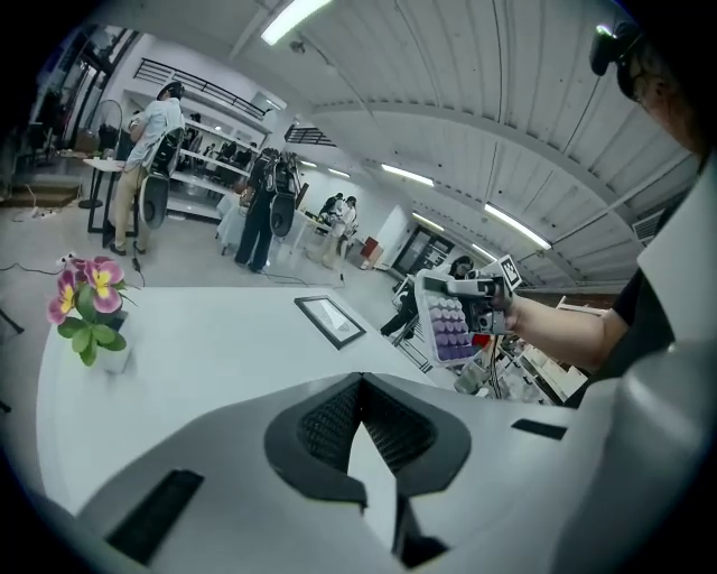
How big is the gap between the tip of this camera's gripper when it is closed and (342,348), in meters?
0.35

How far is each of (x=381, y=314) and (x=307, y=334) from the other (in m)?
2.65

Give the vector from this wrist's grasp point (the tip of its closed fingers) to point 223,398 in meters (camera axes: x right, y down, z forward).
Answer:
(-0.205, 0.108, 0.073)

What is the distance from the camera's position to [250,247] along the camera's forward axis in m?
1.76

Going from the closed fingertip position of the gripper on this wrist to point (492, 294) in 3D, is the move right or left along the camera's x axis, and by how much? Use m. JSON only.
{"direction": "right", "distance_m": 0.240}

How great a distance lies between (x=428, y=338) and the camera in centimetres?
21.6

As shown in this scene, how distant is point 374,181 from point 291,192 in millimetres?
3821

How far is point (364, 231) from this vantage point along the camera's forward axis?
4.83 m

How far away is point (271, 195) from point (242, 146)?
156.0 centimetres

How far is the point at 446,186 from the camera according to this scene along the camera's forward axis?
3108mm

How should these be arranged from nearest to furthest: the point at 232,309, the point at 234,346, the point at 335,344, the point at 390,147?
the point at 234,346 < the point at 232,309 < the point at 335,344 < the point at 390,147

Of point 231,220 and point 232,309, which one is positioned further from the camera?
point 231,220

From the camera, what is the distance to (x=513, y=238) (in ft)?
9.59

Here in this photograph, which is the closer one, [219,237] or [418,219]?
[219,237]

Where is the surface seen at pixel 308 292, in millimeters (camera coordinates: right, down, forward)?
(-176, 14, 588)

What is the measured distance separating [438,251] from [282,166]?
4.27 meters

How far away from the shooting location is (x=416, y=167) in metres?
3.17

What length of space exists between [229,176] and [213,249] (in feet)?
5.19

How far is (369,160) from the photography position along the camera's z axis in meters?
4.01

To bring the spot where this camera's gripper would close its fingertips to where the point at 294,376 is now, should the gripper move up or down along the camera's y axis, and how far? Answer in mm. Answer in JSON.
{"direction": "down", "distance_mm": 115}

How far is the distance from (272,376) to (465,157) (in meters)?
3.30

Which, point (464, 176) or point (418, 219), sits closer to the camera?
point (464, 176)

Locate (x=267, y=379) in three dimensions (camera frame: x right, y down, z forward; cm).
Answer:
(-15.8, 16.0, 25.4)

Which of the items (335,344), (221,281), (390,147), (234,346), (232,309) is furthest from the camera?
(390,147)

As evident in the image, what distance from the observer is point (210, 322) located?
269mm

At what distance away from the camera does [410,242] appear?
476.4 centimetres

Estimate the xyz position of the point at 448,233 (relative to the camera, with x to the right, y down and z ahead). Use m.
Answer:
(2.570, -1.549, 4.358)
